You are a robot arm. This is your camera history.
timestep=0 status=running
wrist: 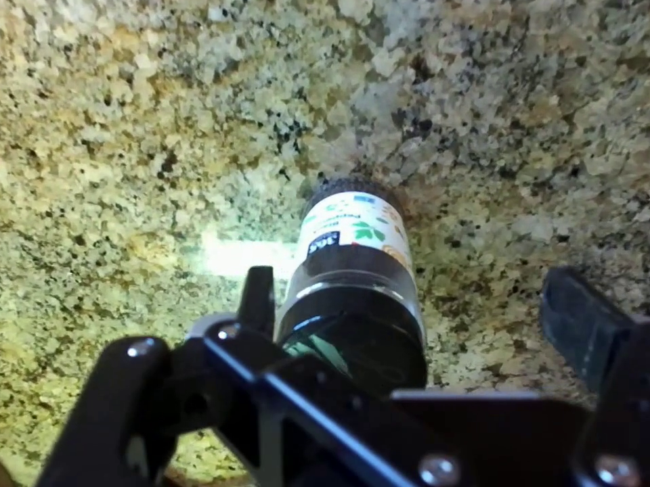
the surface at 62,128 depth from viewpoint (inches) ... 12.6
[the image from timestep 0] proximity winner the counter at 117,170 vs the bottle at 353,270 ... bottle
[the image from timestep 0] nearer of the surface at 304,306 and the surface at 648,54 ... surface at 304,306
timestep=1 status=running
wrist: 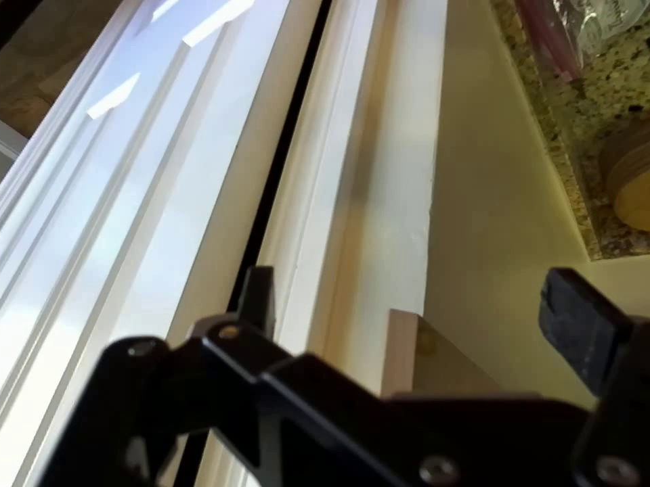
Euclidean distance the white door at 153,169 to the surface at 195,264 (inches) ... 6.4
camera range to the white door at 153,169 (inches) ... 16.8
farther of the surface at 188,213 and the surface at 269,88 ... surface at 269,88
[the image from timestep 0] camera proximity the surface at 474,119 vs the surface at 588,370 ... surface at 588,370
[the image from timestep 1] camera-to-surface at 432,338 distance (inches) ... 7.9
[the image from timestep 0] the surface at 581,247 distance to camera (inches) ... 13.2
